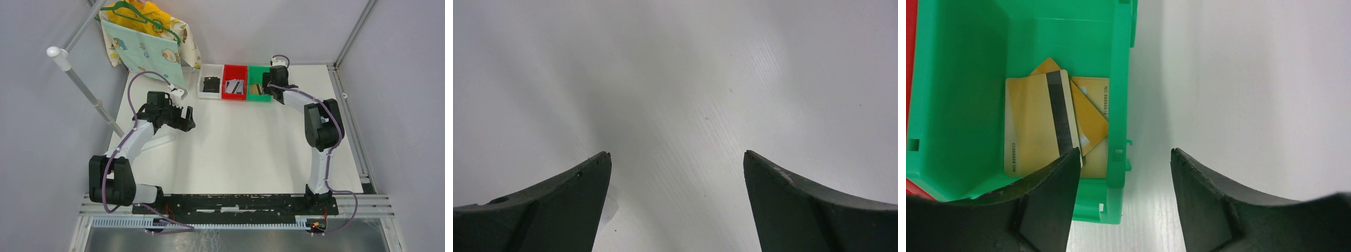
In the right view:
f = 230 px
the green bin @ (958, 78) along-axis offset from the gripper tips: 4 cm.
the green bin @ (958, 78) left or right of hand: Left.
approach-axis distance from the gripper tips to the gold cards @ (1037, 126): 4 cm.
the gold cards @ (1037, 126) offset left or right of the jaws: Left by 8 cm.
